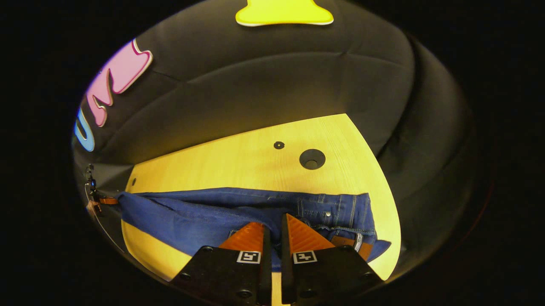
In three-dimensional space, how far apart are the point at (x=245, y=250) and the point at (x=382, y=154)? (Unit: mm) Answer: about 615 mm
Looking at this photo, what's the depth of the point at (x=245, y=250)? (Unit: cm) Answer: about 6.8 cm
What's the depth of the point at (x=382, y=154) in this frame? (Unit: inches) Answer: about 17.4 in
